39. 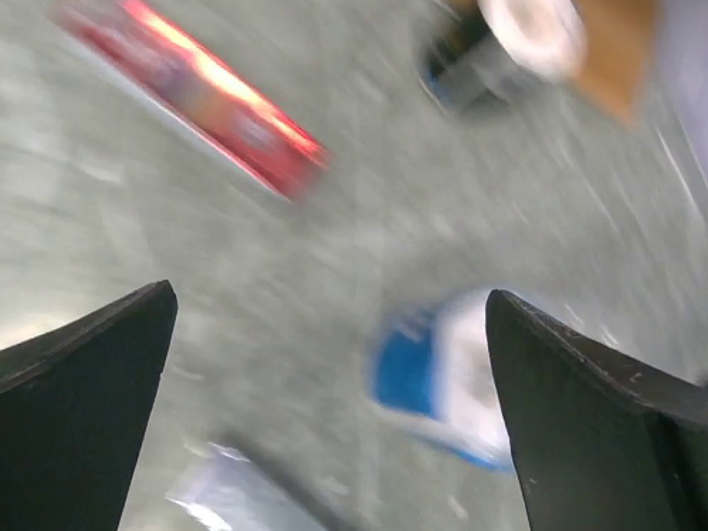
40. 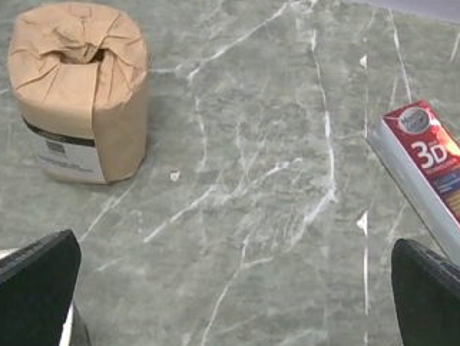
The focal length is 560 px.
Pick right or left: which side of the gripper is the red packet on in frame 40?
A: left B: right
B
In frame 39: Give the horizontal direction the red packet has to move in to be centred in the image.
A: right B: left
A
